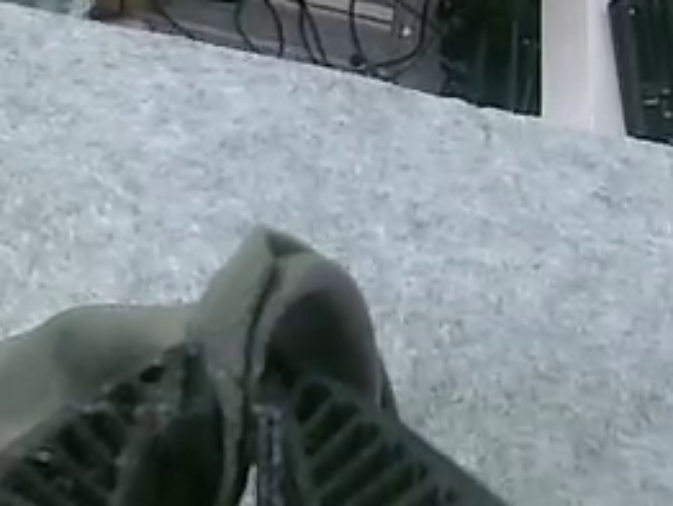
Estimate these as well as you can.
The point at (366, 204) is how far from the camera?
about 32.3 centimeters
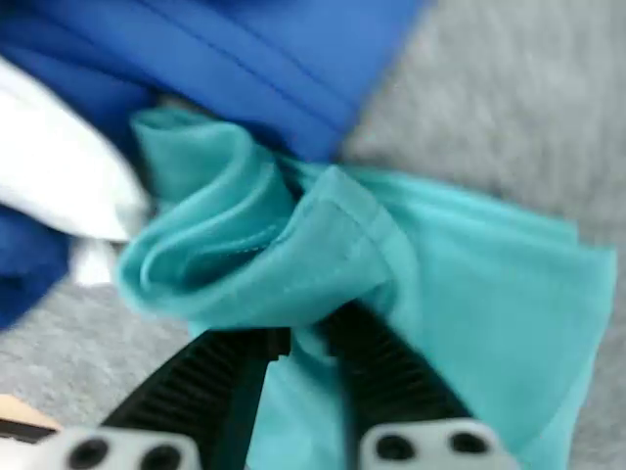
The point at (355, 319) is how far from the camera?
about 11.4 centimeters
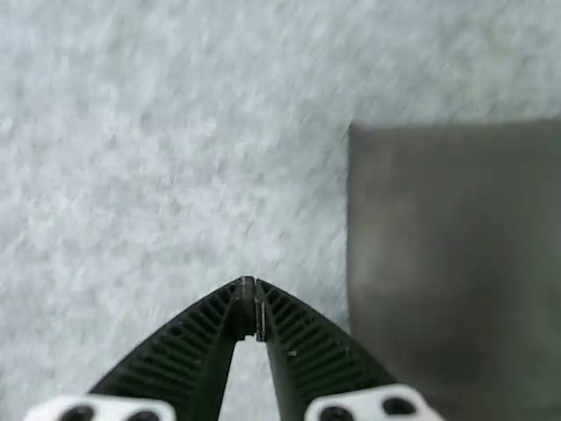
The point at (199, 131) is how far from the camera?
about 15.5 centimeters
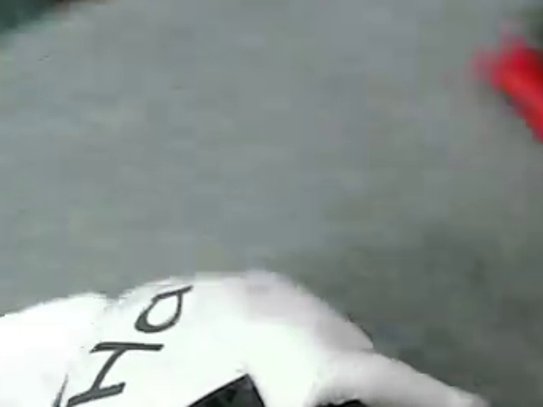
The point at (472, 170) is how far from the camera?
about 38.5 centimeters
